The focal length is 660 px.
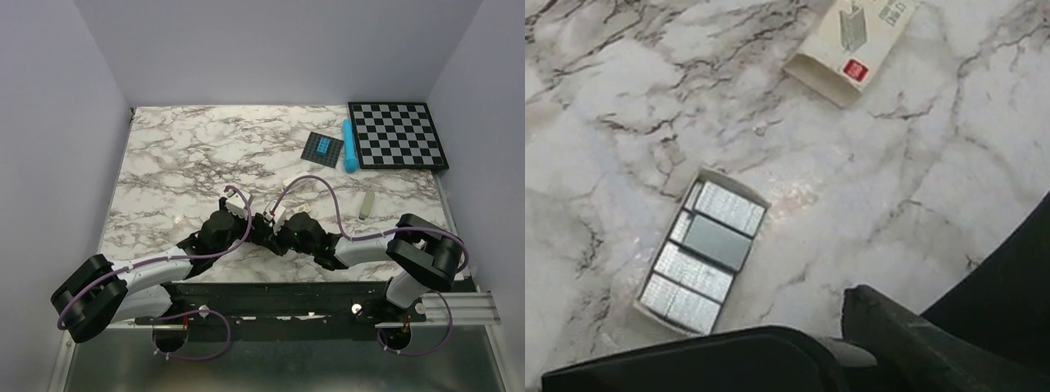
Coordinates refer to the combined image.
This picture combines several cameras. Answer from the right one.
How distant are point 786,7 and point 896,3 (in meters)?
0.046

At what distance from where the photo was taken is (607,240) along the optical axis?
228 mm

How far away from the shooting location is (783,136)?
266mm

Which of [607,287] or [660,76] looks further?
[660,76]

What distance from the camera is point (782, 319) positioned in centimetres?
23.9

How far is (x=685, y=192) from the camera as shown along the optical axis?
244 millimetres

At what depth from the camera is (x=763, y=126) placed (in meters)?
0.265

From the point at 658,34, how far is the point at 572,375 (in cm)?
17.9

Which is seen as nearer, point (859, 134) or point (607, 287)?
point (607, 287)

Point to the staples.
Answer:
[703, 253]

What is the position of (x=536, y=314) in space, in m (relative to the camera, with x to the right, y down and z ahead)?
(-0.085, 0.040, 0.211)

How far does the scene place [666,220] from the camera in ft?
0.780

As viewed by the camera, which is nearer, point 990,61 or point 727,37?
point 727,37

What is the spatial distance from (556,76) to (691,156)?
0.200ft

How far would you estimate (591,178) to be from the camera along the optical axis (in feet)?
0.767

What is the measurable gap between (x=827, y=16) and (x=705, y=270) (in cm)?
11.8

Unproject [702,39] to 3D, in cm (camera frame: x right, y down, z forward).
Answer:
(-3.6, -6.4, 27.0)

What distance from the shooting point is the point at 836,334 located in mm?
243
